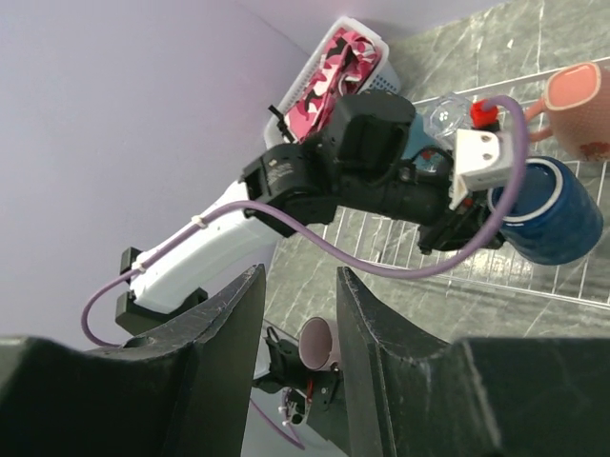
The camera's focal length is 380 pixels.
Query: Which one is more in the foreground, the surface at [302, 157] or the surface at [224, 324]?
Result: The surface at [224, 324].
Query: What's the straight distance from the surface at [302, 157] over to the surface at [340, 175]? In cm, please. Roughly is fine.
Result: 4 cm.
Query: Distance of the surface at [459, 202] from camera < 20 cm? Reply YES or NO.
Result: NO.
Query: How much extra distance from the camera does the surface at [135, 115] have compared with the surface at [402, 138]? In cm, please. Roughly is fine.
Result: 47 cm.
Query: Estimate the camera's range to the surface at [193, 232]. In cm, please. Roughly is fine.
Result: 40 cm.
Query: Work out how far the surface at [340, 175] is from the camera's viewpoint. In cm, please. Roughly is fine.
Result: 35 cm.
